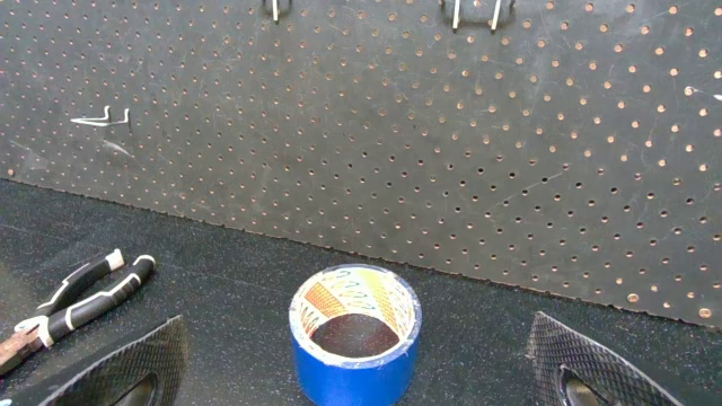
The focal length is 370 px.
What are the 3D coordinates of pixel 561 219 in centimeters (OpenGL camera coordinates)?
(17.3, -1.1, -31.4)

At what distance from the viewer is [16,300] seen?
311 mm

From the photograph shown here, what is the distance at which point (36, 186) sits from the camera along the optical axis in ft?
1.585

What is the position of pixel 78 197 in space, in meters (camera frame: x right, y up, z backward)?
(-0.353, 0.011, -0.462)

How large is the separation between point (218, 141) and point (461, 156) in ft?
0.804

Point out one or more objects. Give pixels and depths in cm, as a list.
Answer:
- pliers [73, 305]: 28.7 cm
- tape roll [355, 332]: 29.1 cm

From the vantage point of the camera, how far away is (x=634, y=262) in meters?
0.309

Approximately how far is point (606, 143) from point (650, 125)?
30 mm

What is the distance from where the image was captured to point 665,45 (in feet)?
0.839

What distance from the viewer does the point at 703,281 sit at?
0.299m

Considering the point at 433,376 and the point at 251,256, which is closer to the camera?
the point at 433,376

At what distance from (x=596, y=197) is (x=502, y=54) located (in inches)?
5.49

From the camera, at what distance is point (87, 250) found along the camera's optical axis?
37.1 cm

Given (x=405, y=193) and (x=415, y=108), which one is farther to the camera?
(x=405, y=193)

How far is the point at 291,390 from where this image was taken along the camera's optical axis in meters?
0.248

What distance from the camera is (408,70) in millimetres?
309

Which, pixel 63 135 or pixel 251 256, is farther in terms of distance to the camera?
pixel 63 135

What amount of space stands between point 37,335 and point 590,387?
0.345m
